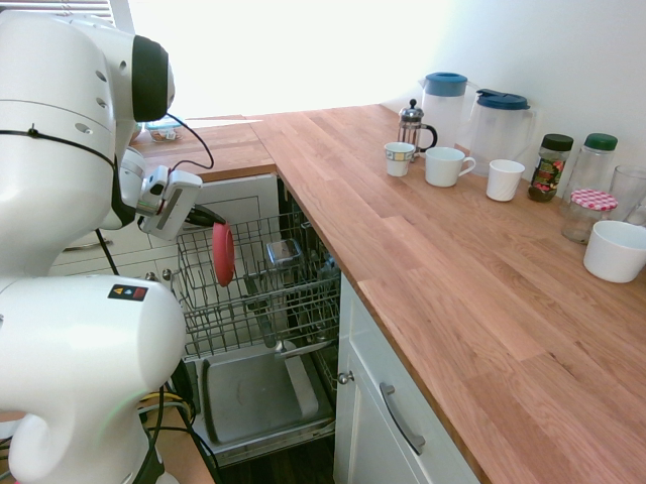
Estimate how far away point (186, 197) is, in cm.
94.7
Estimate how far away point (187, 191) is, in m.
0.936
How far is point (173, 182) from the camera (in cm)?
90.2
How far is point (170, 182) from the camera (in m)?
0.903
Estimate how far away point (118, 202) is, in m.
0.738
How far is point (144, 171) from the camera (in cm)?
83.8
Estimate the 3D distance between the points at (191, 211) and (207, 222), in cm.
5.5
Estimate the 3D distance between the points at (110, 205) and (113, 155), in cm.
12.7
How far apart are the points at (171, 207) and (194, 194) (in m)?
0.070
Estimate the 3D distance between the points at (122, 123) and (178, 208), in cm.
35.5
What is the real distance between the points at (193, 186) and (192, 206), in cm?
7.4
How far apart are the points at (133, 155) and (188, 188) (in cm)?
14.7
